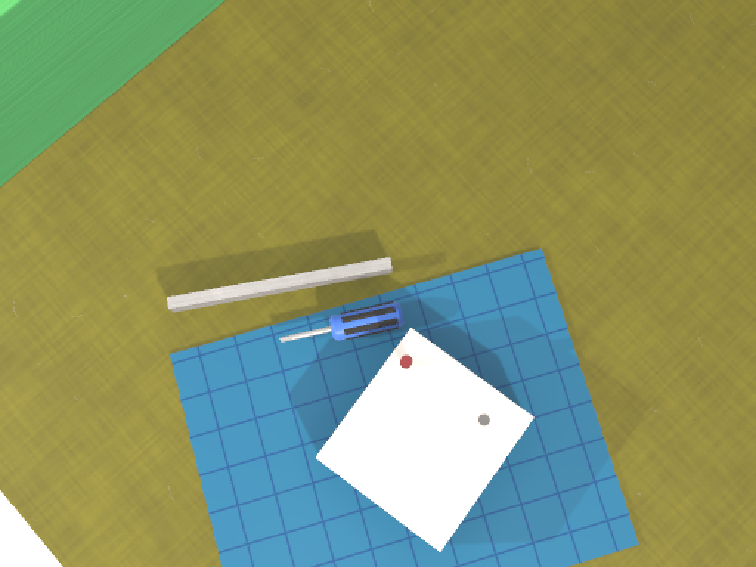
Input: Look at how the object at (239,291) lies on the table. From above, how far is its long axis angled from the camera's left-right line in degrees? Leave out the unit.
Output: 10
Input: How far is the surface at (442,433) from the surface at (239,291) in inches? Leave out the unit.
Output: 8
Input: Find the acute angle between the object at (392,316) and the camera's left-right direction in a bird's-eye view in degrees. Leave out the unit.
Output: 12
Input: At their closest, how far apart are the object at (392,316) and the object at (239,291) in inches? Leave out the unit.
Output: 1
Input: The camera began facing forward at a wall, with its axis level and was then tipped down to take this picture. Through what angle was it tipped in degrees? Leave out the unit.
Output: 80
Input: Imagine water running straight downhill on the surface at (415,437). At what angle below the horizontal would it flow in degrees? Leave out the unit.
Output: 0
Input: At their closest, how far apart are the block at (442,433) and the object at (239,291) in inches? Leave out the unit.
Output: 2
